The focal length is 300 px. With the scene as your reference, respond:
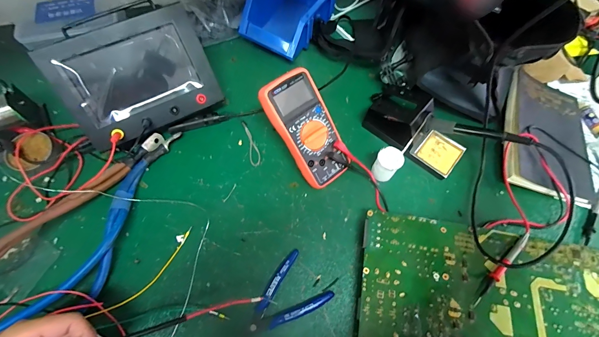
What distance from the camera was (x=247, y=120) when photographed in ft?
1.704

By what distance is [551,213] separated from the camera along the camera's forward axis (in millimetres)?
462

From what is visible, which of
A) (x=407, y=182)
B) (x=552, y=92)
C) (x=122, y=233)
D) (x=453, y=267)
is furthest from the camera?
(x=552, y=92)

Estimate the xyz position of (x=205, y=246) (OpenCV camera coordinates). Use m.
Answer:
(-0.134, 0.111, 0.427)

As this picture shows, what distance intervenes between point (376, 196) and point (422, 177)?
0.287ft

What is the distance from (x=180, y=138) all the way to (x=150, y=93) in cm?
8.9

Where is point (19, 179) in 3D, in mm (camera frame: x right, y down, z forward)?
(-426, 16, 454)

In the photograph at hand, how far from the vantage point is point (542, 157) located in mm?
476

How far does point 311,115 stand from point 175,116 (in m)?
0.217

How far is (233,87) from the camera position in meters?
0.562

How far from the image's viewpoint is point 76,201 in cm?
41.9

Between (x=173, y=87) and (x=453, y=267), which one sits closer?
(x=453, y=267)

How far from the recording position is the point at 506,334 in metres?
0.359

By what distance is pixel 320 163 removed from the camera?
44.6 cm

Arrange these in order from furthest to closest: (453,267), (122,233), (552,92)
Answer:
(552,92) > (122,233) > (453,267)

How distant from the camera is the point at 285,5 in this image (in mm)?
631

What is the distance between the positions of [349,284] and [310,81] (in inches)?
11.37

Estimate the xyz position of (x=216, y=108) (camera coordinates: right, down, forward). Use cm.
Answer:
(-14.4, -10.4, 52.2)

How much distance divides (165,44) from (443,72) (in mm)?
439

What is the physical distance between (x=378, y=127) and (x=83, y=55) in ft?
1.477

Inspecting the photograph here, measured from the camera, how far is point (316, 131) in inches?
17.17

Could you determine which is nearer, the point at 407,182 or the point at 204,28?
the point at 407,182
